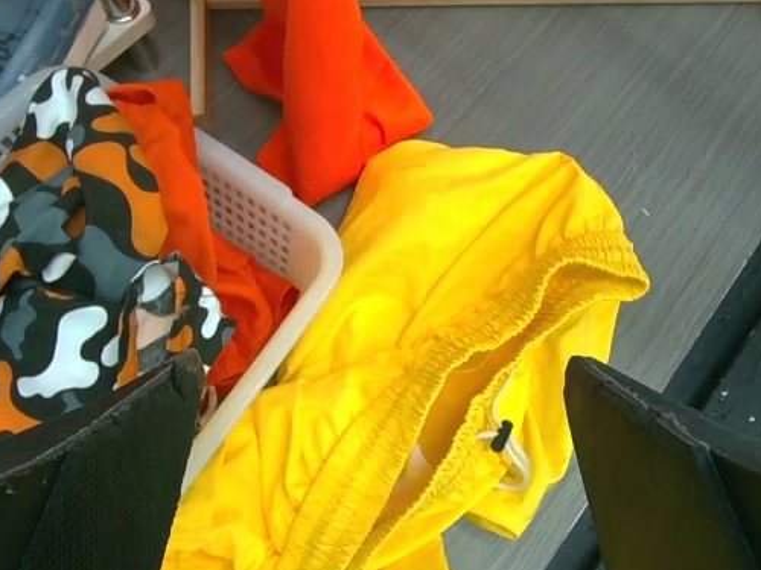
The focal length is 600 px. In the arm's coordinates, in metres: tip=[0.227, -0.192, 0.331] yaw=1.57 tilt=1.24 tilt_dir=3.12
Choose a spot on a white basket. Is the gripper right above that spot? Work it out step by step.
White basket: at (254, 209)
Going straight down, the gripper lands at: (370, 458)
Gap right in the image ≈ -0.082 m
Gap up in the image ≈ 0.165 m
Image right, in the arm's axes = (cos(yaw), sin(yaw)) = (cos(1.57), sin(1.57)) = (0.001, 1.000)
Image up, in the arm's axes = (-sin(yaw), cos(yaw)) = (-1.000, 0.001)
Move = gap right × image right + gap up × image up = -0.082 × (0.001, 1.000) + 0.165 × (-1.000, 0.001) = (-0.165, -0.082) m
Goal = tip + move = (0.227, -0.192) + (-0.165, -0.082) = (0.062, -0.274) m
Length of the move = √((-0.165)² + (-0.082)²) = 0.184 m
Lined up (within 0.02 m)? 0.184 ≥ 0.02, so no
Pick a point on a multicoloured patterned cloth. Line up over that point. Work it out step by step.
Multicoloured patterned cloth: at (58, 303)
Going straight down, the gripper lands at: (370, 458)
Gap right in the image ≈ -0.152 m
Gap up in the image ≈ 0.061 m
Image right, in the arm's axes = (cos(yaw), sin(yaw)) = (cos(1.57), sin(1.57)) = (0.001, 1.000)
Image up, in the arm's axes = (-sin(yaw), cos(yaw)) = (-1.000, 0.001)
Move = gap right × image right + gap up × image up = -0.152 × (0.001, 1.000) + 0.061 × (-1.000, 0.001) = (-0.061, -0.152) m
Goal = tip + move = (0.227, -0.192) + (-0.061, -0.152) = (0.166, -0.344) m
Length of the move = √((-0.061)² + (-0.152)²) = 0.164 m
Lined up already (within 0.02 m)? 0.164 ≥ 0.02, so no
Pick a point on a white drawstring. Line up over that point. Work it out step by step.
White drawstring: at (518, 456)
Going straight down, the gripper lands at: (370, 458)
Gap right in the image ≈ 0.098 m
Gap up in the image ≈ 0.002 m
Image right, in the arm's axes = (cos(yaw), sin(yaw)) = (cos(1.57), sin(1.57)) = (0.001, 1.000)
Image up, in the arm's axes = (-sin(yaw), cos(yaw)) = (-1.000, 0.001)
Move = gap right × image right + gap up × image up = 0.098 × (0.001, 1.000) + 0.002 × (-1.000, 0.001) = (-0.002, 0.098) m
Goal = tip + move = (0.227, -0.192) + (-0.002, 0.098) = (0.225, -0.094) m
Length of the move = √((-0.002)² + 0.098²) = 0.098 m
Lined up already (within 0.02 m)? 0.098 ≥ 0.02, so no
